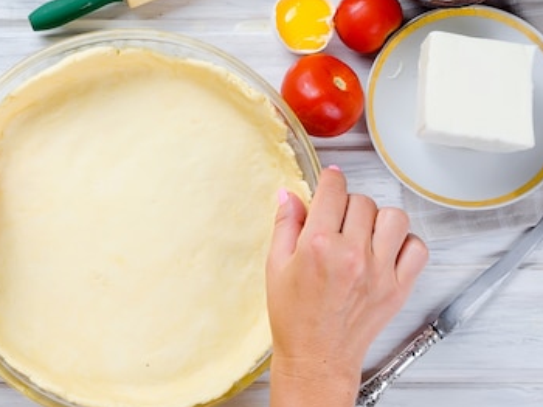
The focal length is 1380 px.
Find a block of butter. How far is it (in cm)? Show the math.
Position in the image: (475, 93)
Edges: (419, 55), (532, 132)
Size in the image = sqrt((532 - 419)^2 + (132 - 55)^2) = 137 px
True size ≈ 9.7 cm
Distance from the camera = focal length * true size / size in the image = 1380 * 9.7 / 137 = 97.7 cm
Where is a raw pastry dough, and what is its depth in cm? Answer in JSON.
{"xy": [129, 230], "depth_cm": 98.8}
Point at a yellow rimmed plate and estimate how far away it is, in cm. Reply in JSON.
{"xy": [455, 162], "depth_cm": 102.3}
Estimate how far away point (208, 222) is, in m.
0.983
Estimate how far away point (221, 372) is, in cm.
98.0
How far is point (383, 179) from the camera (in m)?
1.040
